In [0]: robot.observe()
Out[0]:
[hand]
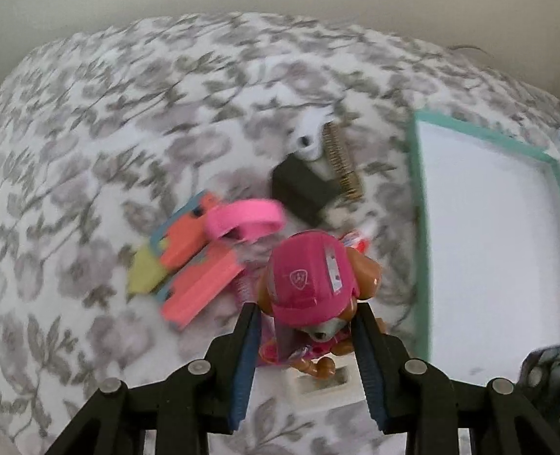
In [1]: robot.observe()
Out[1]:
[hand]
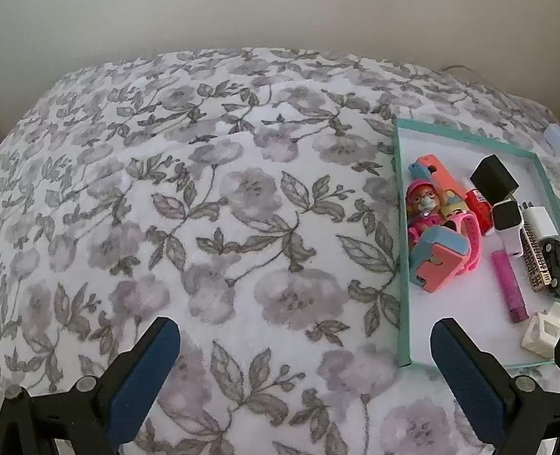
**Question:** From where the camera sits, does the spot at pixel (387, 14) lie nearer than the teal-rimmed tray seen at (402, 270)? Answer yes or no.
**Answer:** no

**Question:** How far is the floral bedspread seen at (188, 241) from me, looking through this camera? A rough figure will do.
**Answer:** 12 in

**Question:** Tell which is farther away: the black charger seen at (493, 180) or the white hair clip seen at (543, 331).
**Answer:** the black charger

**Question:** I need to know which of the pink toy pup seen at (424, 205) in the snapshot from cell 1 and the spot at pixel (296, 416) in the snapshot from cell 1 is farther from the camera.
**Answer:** the pink toy pup seen at (424, 205) in the snapshot from cell 1

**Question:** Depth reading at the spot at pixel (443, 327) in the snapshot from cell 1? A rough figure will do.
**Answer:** 4 in

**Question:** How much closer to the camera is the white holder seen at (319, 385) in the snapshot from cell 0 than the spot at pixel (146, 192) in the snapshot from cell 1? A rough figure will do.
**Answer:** 6 in

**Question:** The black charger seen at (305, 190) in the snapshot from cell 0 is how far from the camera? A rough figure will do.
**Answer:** 9 in

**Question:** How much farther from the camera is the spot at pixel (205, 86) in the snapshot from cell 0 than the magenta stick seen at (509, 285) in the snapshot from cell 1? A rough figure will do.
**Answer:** 4 in

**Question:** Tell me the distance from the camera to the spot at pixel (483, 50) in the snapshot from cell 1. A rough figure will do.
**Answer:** 17 in

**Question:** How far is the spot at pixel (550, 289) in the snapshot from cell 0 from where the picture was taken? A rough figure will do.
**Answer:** 9 in

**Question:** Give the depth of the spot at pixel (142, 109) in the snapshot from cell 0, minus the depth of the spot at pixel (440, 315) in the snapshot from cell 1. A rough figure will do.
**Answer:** 4 in

